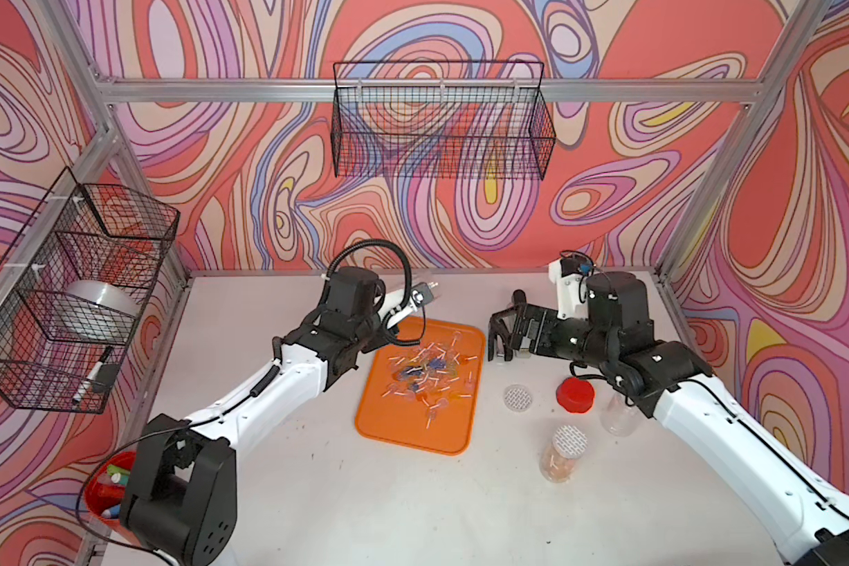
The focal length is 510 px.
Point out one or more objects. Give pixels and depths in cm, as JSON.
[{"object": "black stapler", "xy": [495, 351], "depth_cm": 105.8}, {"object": "aluminium frame corner post", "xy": [722, 164], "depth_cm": 102.1}]
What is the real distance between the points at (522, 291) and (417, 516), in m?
0.53
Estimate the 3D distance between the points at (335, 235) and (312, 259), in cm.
9.6
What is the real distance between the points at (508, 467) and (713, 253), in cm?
65.6
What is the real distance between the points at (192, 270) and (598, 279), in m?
0.99
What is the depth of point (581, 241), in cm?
121.2
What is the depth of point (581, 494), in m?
0.90
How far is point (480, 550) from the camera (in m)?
0.83
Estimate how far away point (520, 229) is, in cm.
118.4
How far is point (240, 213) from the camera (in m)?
1.14
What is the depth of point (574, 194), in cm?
111.7
